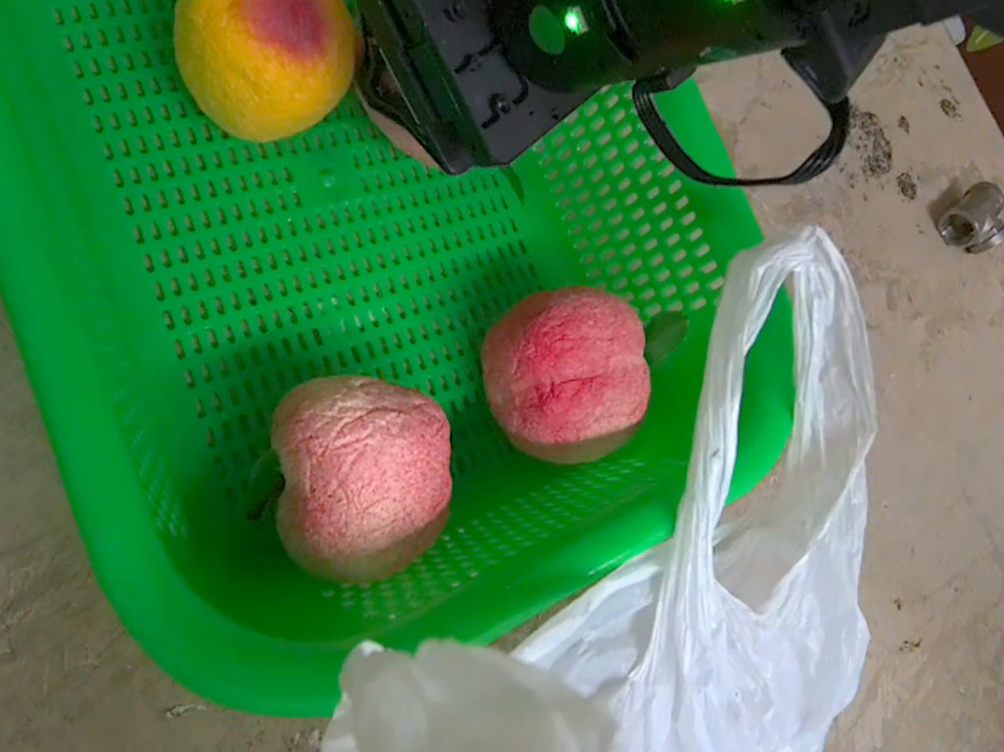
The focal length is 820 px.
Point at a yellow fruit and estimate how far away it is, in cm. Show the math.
Pixel: (267, 41)
Opposite edges: (184, 83), (344, 3)
Apparent size = √((344 - 184)² + (83 - 3)²) = 179 px
Real size ≈ 6.8 cm
Depth = focal length × real size / apparent size = 820 × 6.8 / 179 = 31.2 cm
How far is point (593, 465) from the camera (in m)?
0.35
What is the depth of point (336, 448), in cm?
27.1
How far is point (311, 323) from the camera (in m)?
0.35
